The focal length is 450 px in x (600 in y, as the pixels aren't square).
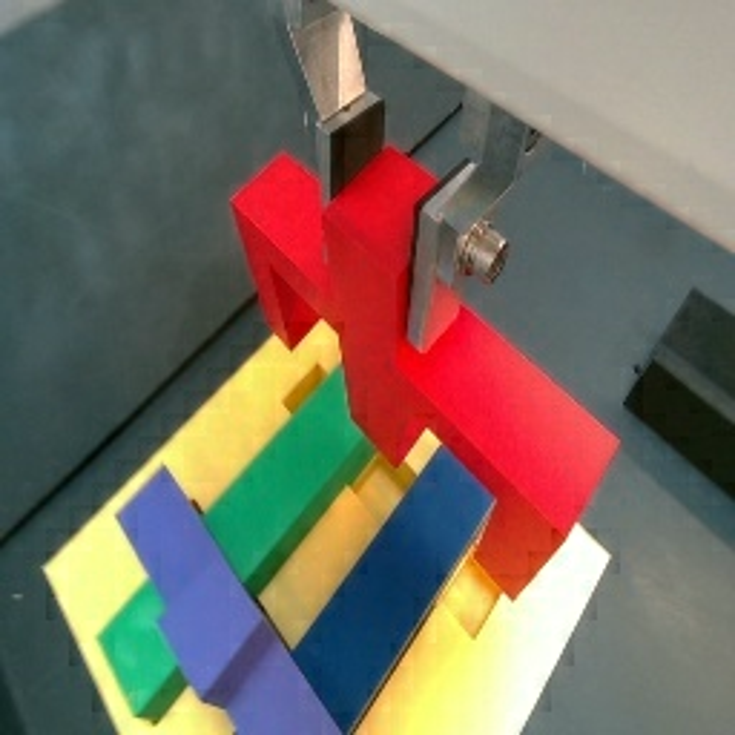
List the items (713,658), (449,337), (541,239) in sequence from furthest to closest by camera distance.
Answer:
(541,239), (713,658), (449,337)

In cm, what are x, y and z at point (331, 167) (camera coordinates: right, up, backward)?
(-0.8, 4.4, -13.1)

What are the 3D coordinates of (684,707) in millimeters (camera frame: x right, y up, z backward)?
(194, -151, -266)

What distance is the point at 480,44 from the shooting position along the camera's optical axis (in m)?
0.06

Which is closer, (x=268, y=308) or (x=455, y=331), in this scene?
(x=455, y=331)

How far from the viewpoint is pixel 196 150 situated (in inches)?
14.39

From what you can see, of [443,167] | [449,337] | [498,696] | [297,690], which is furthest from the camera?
[443,167]

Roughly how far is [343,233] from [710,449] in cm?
31.5

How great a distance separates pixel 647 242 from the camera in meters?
0.42

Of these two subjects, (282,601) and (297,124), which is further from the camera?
(297,124)

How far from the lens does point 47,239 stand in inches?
12.53

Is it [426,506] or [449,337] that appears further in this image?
[426,506]

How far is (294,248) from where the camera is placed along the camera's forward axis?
17.5 centimetres

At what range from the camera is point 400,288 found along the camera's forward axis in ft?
0.42

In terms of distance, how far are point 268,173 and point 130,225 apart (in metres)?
0.21

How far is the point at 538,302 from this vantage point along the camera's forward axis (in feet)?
1.30

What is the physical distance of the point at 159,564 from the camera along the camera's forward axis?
0.21 meters

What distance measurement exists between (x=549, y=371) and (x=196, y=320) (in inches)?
11.55

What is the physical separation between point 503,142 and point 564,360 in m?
0.31

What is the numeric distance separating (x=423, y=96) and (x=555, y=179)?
0.15 meters

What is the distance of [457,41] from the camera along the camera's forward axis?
0.220 ft

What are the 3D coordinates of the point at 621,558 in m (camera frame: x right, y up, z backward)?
(0.179, -0.096, -0.303)

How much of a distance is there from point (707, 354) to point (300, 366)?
31.8cm
